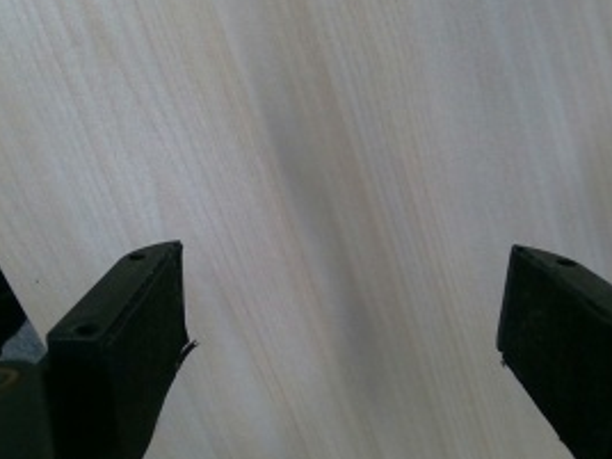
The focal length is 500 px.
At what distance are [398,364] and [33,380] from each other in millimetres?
150

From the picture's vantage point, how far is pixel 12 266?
173 millimetres

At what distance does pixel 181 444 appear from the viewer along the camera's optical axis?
0.20 metres

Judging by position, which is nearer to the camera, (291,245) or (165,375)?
(165,375)

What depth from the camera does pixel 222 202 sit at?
172mm

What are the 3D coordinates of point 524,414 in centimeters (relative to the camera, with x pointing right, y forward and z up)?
(8.8, 20.1, -7.5)

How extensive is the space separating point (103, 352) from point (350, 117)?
12.2cm

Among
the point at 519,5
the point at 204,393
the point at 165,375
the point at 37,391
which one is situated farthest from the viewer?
the point at 204,393

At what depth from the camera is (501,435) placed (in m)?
0.20

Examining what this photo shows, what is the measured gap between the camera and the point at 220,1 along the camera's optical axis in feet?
0.51

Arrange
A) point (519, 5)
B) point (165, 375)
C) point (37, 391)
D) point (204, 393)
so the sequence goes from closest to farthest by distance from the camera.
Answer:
1. point (37, 391)
2. point (165, 375)
3. point (519, 5)
4. point (204, 393)

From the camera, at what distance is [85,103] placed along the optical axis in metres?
0.16

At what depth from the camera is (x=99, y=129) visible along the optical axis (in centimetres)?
16.4

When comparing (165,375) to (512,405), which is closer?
(165,375)

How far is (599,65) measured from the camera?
0.17 metres

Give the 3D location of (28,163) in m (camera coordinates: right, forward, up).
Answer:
(-0.094, 0.165, 0.022)

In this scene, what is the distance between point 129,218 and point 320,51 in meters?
0.09

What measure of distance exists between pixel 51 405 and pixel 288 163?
117mm

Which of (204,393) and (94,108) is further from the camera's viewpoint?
(204,393)

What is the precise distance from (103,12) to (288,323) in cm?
12.2

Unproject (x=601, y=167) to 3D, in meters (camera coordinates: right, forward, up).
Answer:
(0.103, 0.175, 0.022)

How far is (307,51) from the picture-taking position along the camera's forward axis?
161 mm
